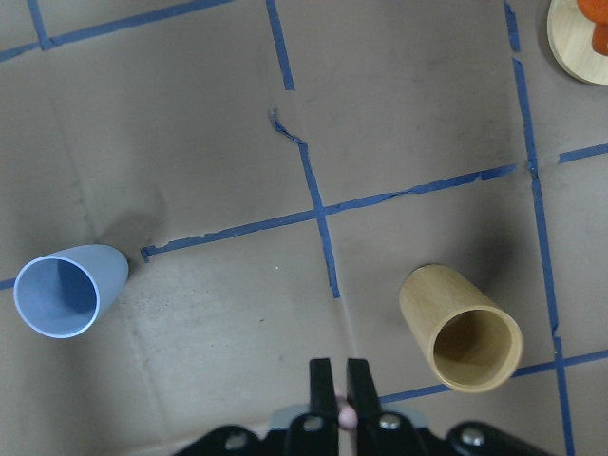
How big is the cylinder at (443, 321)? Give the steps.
True size: about 14.1 cm
Opposite edges: (402, 286), (508, 376)
Size in pixels = sqrt((508 - 402)^2 + (376 - 286)^2) = 139 px
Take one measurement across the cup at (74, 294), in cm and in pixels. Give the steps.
True size: about 7.7 cm
Opposite edges: (61, 250), (85, 329)
Size in pixels = sqrt((85 - 61)^2 + (329 - 250)^2) = 83 px
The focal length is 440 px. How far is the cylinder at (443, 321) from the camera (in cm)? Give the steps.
Depth = focal length * true size / size in pixels = 440 * 14.1 / 139 = 44.6 cm
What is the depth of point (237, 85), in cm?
46.2
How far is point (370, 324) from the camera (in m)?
0.51
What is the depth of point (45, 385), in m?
0.53
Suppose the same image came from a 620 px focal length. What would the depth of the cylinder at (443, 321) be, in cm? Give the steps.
Depth = focal length * true size / size in pixels = 620 * 14.1 / 139 = 62.9 cm
